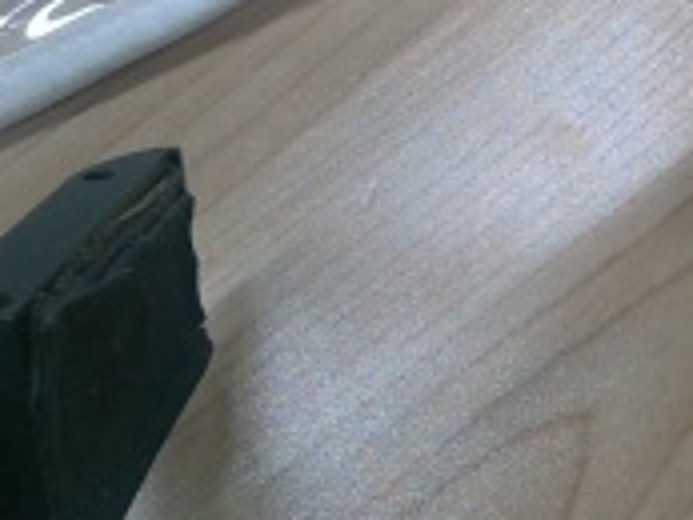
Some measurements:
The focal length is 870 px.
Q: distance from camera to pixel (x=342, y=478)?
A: 10.6 cm
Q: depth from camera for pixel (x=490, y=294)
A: 11.3 cm
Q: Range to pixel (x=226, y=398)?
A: 11.1 cm
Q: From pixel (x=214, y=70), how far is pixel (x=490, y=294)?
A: 5.4 cm
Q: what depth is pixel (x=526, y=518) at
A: 10.2 cm
